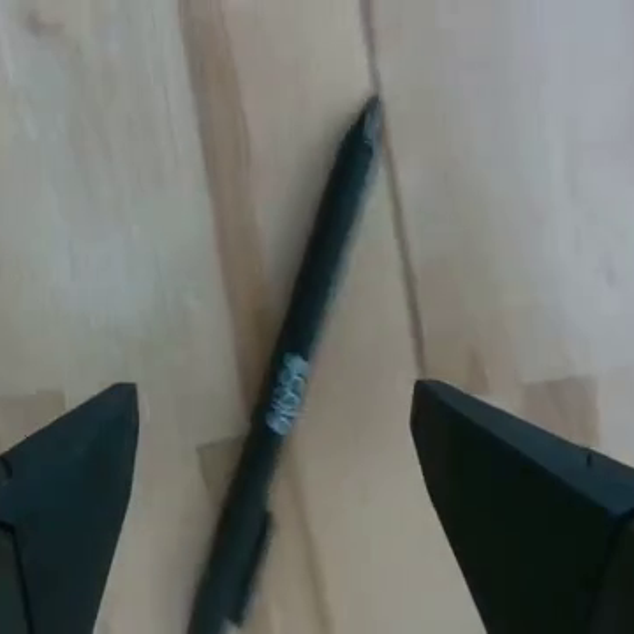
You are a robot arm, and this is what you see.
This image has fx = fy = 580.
the single dark pen seen at (x=302, y=368) left/right from fingers: 0.5 cm right.
